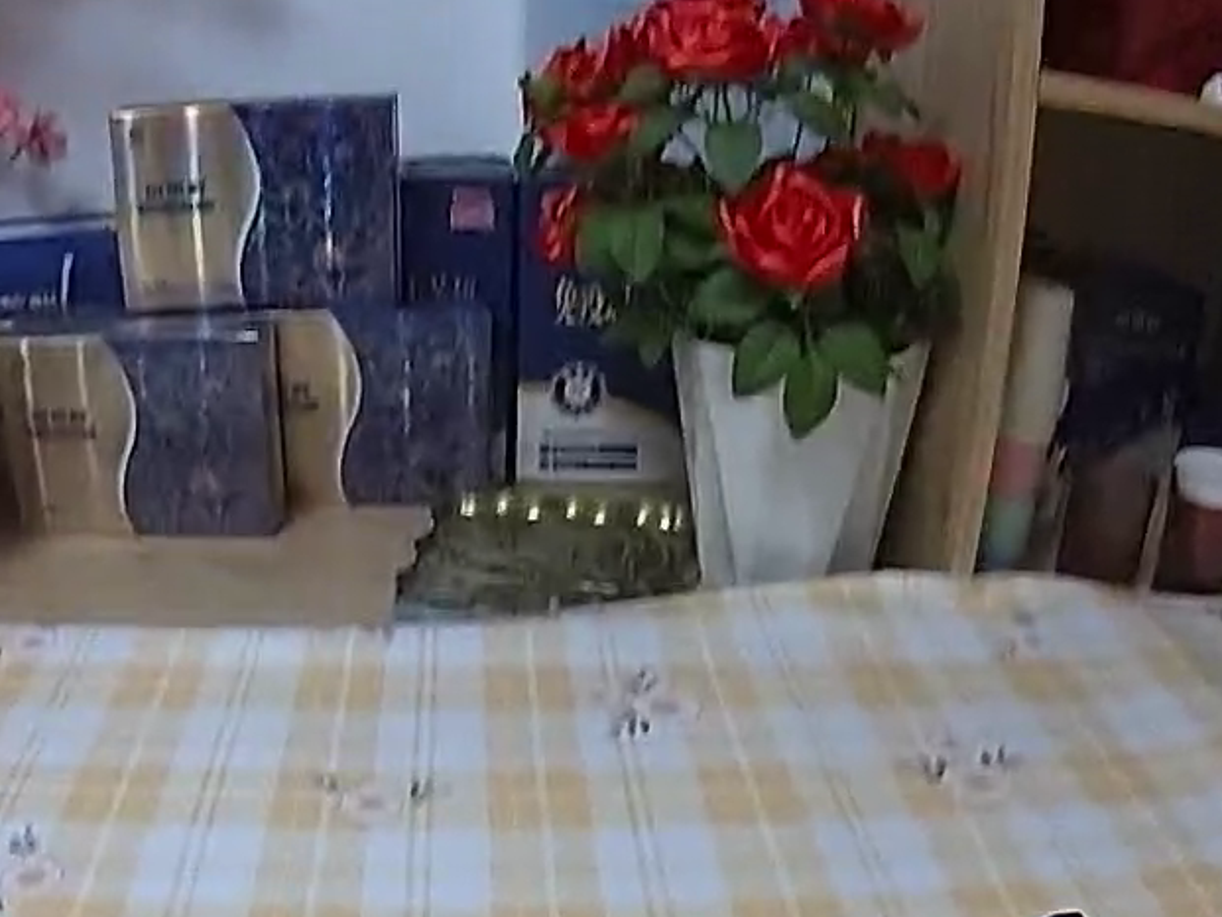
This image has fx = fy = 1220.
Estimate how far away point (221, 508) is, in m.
0.92
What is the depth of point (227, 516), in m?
0.93
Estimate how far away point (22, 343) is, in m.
0.87
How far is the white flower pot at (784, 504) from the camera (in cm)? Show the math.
Physical size ~ 14.2 cm
Edges: (689, 465), (900, 465)
Size in pixels = 900 - 689 = 211 px
Distance from the camera = focal length * physical size / size in pixels = 1220 * 14.2 / 211 = 82.1 cm
